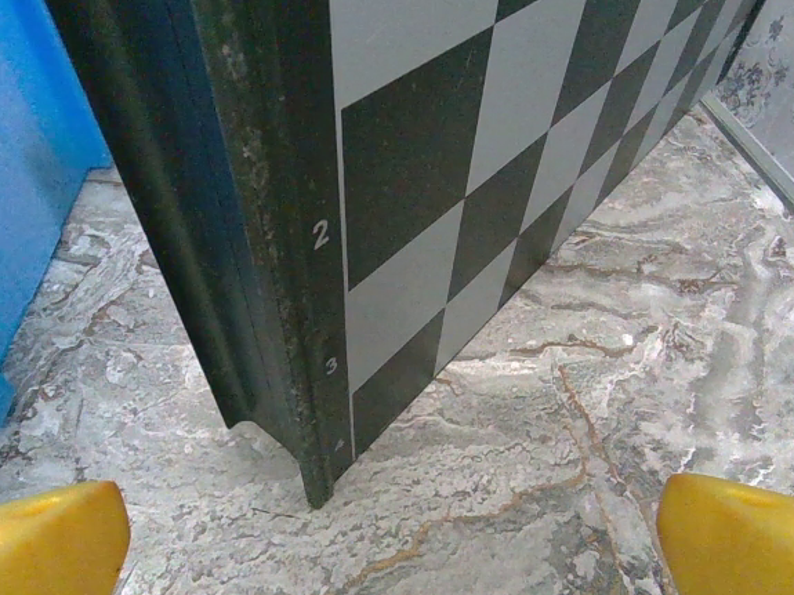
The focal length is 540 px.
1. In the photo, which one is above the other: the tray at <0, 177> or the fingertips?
The tray at <0, 177>
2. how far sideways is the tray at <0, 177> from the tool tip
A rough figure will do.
Left by 13 cm
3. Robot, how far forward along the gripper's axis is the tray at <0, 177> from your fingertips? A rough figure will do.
11 cm
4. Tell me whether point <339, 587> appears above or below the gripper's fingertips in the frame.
Below
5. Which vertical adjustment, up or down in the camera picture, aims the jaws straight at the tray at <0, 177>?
Up
